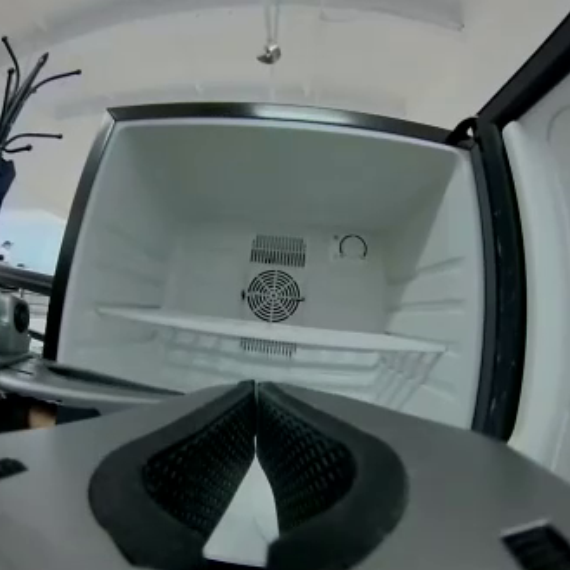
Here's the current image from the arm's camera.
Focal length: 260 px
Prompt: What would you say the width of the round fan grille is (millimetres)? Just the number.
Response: 87

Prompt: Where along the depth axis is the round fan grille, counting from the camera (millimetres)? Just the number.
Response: 423

